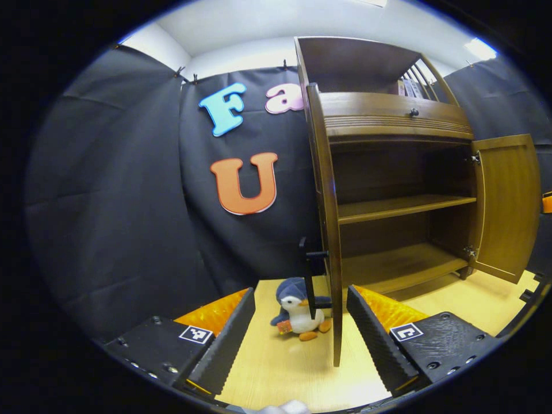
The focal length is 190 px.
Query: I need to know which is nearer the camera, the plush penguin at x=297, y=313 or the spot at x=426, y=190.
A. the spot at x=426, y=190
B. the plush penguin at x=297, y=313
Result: B. the plush penguin at x=297, y=313
